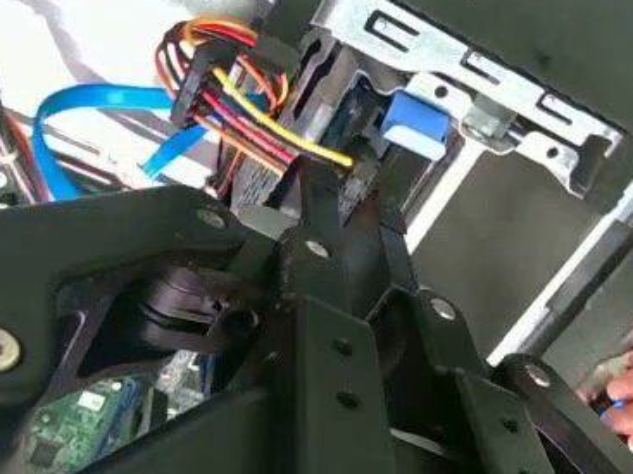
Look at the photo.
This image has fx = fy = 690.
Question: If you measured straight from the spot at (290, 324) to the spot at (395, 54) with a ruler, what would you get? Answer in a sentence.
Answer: The direct distance between the spot at (290, 324) and the spot at (395, 54) works out to 3.3 inches.

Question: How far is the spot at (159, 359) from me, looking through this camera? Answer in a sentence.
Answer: The spot at (159, 359) appears at a camera distance of 4.1 inches.

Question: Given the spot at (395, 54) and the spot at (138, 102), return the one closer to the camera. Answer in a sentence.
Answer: Between the spot at (395, 54) and the spot at (138, 102), the one closer to the camera is the spot at (395, 54).

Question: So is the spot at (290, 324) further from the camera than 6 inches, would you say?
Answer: no

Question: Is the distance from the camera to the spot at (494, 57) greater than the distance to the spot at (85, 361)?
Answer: yes

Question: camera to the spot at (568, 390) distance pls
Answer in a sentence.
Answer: The distance from the camera to the spot at (568, 390) is 4.7 inches.

